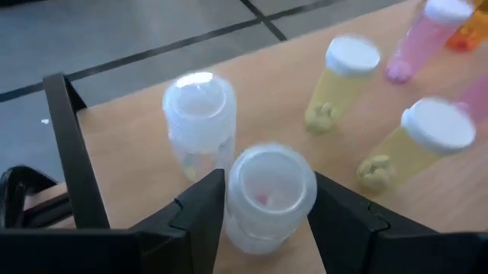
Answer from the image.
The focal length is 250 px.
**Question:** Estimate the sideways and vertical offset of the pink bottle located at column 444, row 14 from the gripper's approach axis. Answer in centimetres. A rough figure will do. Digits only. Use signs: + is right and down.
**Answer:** 12, -8

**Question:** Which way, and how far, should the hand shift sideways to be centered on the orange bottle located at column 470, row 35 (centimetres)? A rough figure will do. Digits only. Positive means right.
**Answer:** 20

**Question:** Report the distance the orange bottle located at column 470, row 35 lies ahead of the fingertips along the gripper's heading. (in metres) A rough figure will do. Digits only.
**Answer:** 0.15

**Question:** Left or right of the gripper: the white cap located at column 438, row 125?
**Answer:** right

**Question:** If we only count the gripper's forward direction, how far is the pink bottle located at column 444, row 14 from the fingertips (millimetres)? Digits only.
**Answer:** 83

